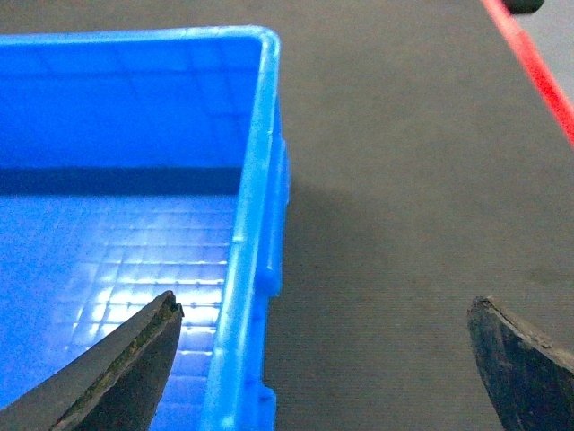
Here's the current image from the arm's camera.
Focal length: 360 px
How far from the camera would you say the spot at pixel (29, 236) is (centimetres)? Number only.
39.6
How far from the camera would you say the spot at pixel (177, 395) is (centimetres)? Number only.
29.7
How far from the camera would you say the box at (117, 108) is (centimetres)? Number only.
35.3
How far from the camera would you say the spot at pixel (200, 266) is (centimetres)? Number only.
36.3
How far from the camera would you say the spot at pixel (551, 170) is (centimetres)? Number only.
43.5
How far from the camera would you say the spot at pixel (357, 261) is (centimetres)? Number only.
37.1
